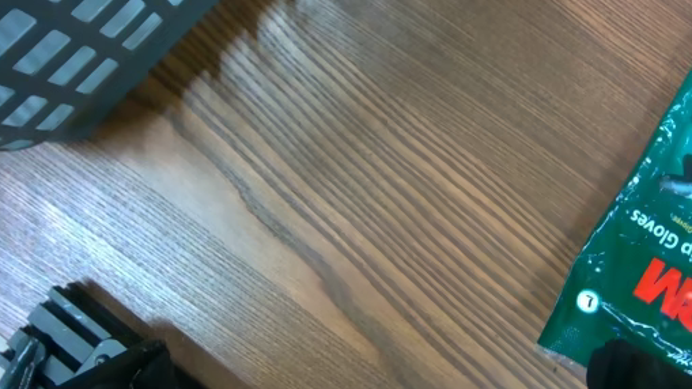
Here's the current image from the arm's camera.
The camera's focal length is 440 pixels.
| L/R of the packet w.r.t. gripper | right |
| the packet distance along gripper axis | 16.9 centimeters |
